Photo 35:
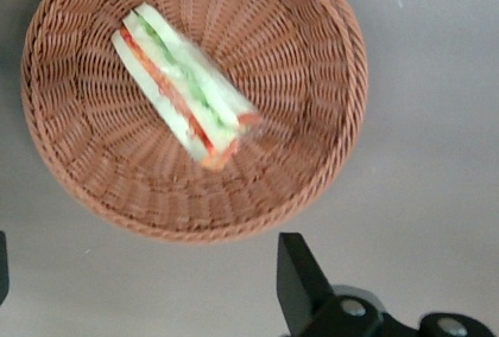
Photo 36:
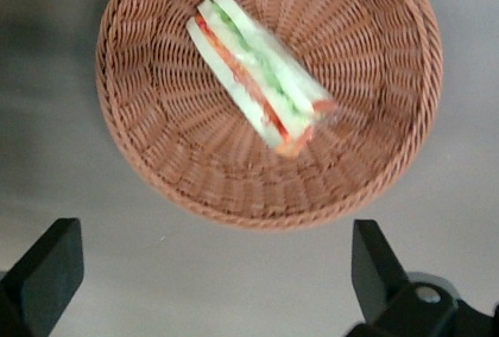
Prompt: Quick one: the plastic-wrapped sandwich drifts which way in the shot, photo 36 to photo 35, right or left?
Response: Left.

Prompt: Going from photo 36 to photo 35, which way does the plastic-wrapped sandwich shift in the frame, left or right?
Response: Left.

